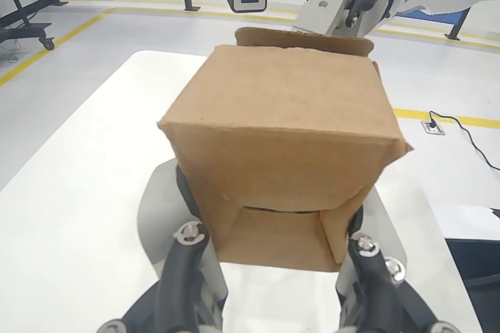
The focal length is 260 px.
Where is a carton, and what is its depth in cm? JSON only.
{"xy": [278, 106], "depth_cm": 8.5}
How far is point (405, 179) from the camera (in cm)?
41.6
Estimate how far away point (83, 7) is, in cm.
262.3
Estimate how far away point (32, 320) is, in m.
0.226
